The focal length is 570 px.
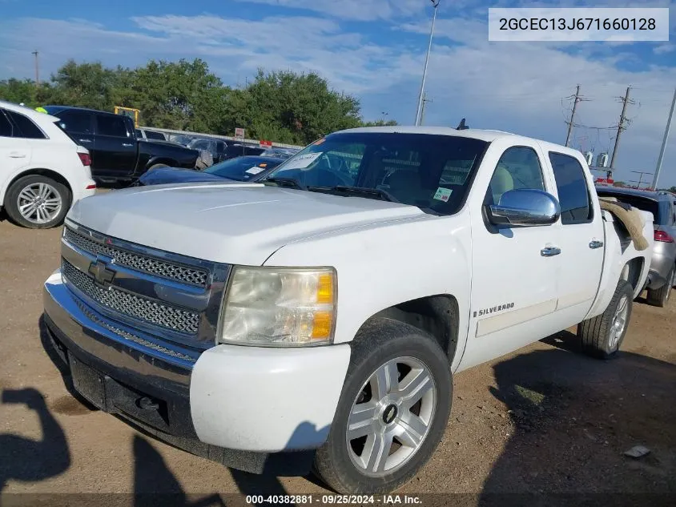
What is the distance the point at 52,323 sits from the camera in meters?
2.98

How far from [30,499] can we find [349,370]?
1529 millimetres

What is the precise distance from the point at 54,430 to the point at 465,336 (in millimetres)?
2283

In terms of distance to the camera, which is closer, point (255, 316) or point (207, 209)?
point (255, 316)

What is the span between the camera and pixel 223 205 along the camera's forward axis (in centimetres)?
283

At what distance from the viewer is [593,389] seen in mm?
4529

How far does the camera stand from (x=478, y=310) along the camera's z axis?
3.13 metres

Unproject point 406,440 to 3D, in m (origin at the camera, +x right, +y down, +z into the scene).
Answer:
(0.34, 0.93, 2.81)

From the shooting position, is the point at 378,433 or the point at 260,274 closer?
the point at 260,274

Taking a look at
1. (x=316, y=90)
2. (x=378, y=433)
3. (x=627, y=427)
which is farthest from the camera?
(x=316, y=90)

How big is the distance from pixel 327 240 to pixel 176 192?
1199 mm

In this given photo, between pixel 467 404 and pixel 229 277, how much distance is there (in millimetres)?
2370

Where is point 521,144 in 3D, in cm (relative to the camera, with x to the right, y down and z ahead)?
(122, -72, 376)

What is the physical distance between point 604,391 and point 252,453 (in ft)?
11.0

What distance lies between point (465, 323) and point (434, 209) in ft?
2.16

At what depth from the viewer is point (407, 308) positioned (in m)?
2.91

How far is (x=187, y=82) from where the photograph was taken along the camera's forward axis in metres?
54.8

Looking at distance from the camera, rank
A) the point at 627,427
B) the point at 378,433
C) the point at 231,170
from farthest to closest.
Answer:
1. the point at 231,170
2. the point at 627,427
3. the point at 378,433

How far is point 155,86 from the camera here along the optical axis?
5374 centimetres

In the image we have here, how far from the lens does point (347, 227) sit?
2611 millimetres

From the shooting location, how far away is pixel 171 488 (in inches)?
105

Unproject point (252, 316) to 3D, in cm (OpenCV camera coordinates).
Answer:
(-34, 25, 224)

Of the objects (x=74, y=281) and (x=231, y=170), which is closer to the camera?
(x=74, y=281)
